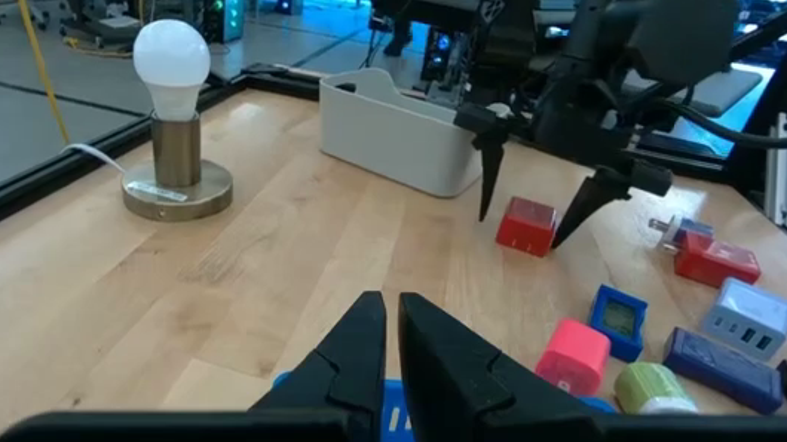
Gripper yanks the small blue clock located at <616, 318> sideways, camera view: which way does it go, right or left?
Answer: left
To tow the small blue clock located at <616, 318> further from the centre of the photo, which side of it should the rope be tied to, right or left?
Answer: right
